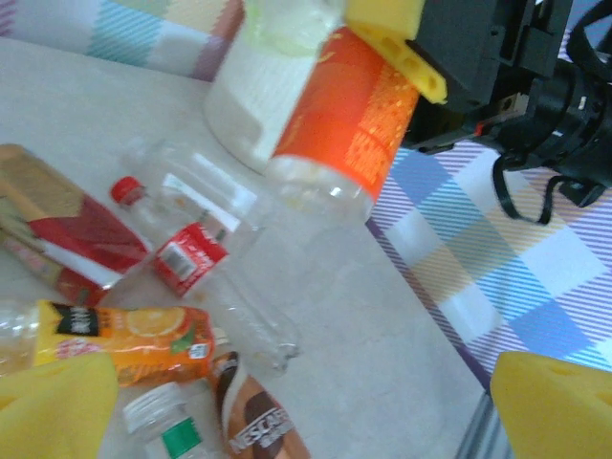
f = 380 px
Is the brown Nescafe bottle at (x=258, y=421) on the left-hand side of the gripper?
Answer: Yes.
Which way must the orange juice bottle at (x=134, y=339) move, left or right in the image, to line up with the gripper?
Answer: Right.
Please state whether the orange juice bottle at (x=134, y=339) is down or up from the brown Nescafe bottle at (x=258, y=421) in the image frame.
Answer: Up.
